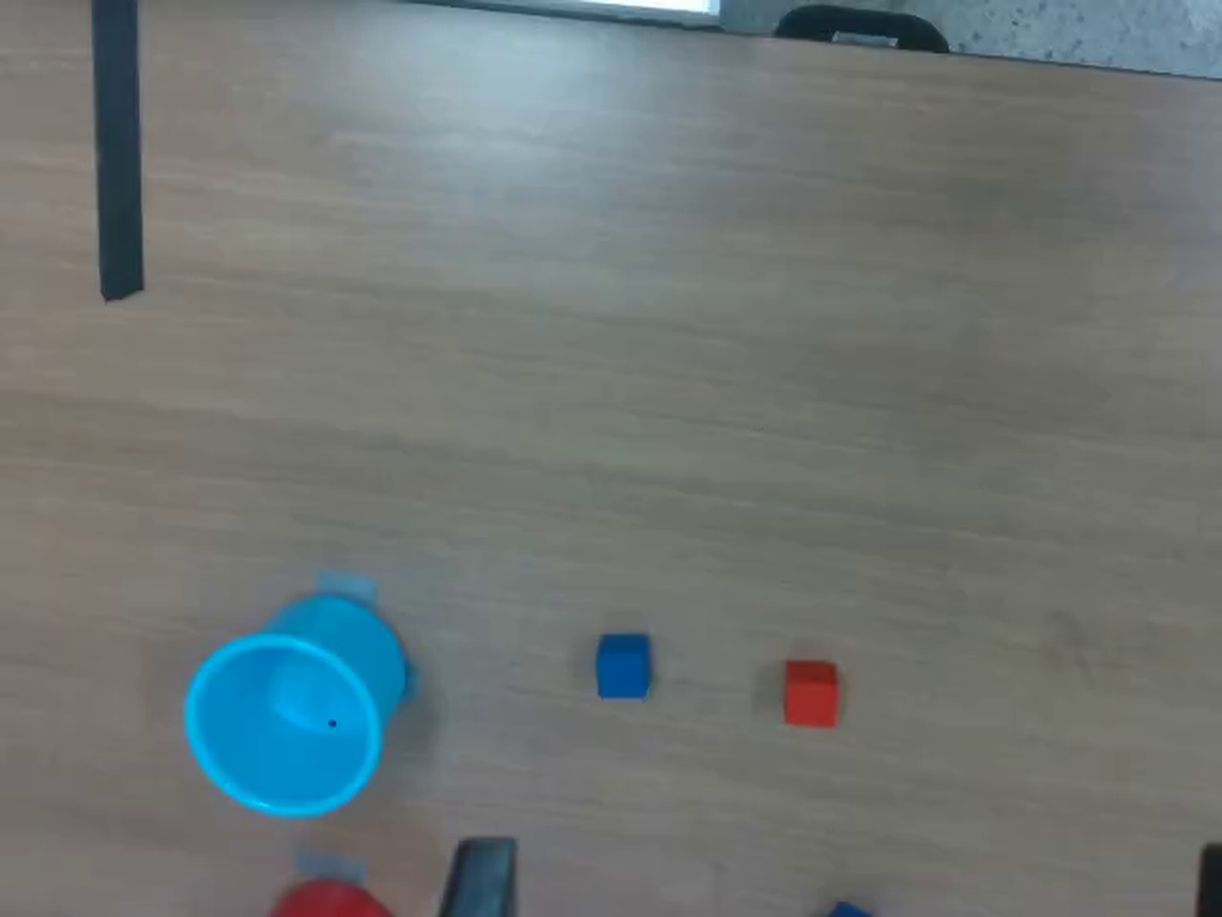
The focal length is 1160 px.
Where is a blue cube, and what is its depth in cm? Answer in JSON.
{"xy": [625, 667], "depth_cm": 60.0}
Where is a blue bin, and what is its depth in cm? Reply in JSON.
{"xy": [291, 705], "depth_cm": 65.2}
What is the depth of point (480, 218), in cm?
57.2
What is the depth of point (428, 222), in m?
0.57
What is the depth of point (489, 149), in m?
0.56
